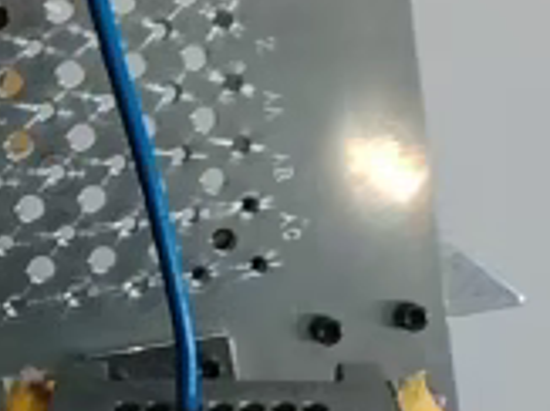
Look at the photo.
From this vantage point, how far off is the surface at (25, 314)?
[1] 0.099 metres [2] 0.177 metres [3] 0.575 metres [4] 0.320 metres
Answer: [4] 0.320 metres
Tell me how far into the scene the surface at (474, 277) sits, measured from the camera.
[1] 0.364 metres [2] 0.797 metres
Answer: [1] 0.364 metres
Quick one: depth of the surface at (285, 176)?
[1] 0.196 metres [2] 0.333 metres [3] 0.115 metres
Answer: [2] 0.333 metres
I'm trying to figure out if the surface at (89, 89) or the surface at (450, 325) is closer to the camera. Which?
[1] the surface at (450, 325) [2] the surface at (89, 89)
Answer: [2] the surface at (89, 89)
What depth does the camera see the surface at (204, 277) at?
[1] 0.331 metres [2] 0.224 metres [3] 0.490 metres [4] 0.151 metres
Answer: [1] 0.331 metres
Give me the depth of the surface at (75, 294).
[1] 0.510 metres [2] 0.808 metres [3] 0.322 metres
Answer: [3] 0.322 metres
I need the actual distance from the surface at (450, 325) to the surface at (285, 176), not the on-screen one.
[1] 0.170 metres [2] 0.050 metres [3] 0.027 metres [4] 0.092 metres
Answer: [4] 0.092 metres
